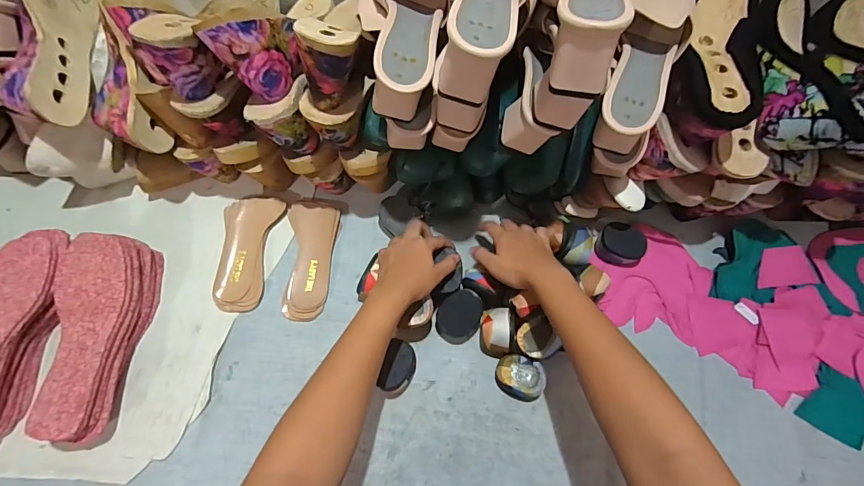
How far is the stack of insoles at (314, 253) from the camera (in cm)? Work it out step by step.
Edge pixels: (315, 201), (307, 321)
True size ~ 17.3 cm
Size in the image = sqrt((315 - 307)**2 + (321 - 201)**2) = 120 px
Focal length ~ 420 px
Depth = focal length * true size / size in the image = 420 * 17.3 / 120 = 60.5 cm
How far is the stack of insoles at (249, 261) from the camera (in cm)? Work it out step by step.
Edge pixels: (259, 195), (226, 312)
True size ~ 17.1 cm
Size in the image = sqrt((259 - 226)**2 + (312 - 195)**2) = 122 px
Depth = focal length * true size / size in the image = 420 * 17.1 / 122 = 58.9 cm
